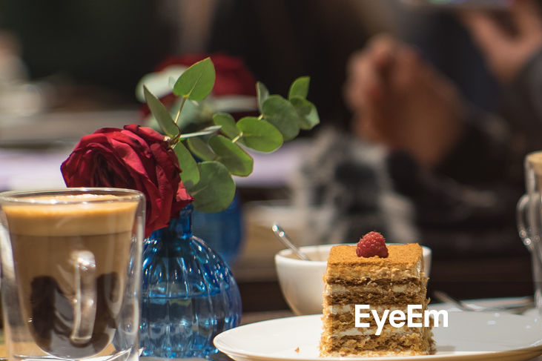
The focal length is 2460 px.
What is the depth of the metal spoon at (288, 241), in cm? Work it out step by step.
Edge pixels: (272, 225), (305, 260)
Physical size parallel to the image plane ≈ 3.3 cm
Size in the image = √((305 - 272)² + (260 - 225)²) = 48 px
Depth = focal length · physical size / size in the image = 2460 · 3.3 / 48 = 169.1 cm
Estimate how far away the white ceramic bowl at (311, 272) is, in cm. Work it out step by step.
Edge pixels: (278, 279), (431, 257)
Physical size parallel to the image plane ≈ 10.4 cm
Size in the image = √((431 - 278)² + (279 - 257)²) = 155 px
Depth = focal length · physical size / size in the image = 2460 · 10.4 / 155 = 165.1 cm
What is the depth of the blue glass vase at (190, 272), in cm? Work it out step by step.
Edge pixels: (189, 205), (189, 358)
Physical size parallel to the image plane ≈ 10.0 cm
Size in the image = 358 - 205 = 153 px
Depth = focal length · physical size / size in the image = 2460 · 10.0 / 153 = 160.8 cm
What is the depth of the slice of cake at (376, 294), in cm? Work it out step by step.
Edge pixels: (374, 232), (374, 355)
Physical size parallel to the image plane ≈ 7.7 cm
Size in the image = 355 - 232 = 123 px
Depth = focal length · physical size / size in the image = 2460 · 7.7 / 123 = 154.0 cm
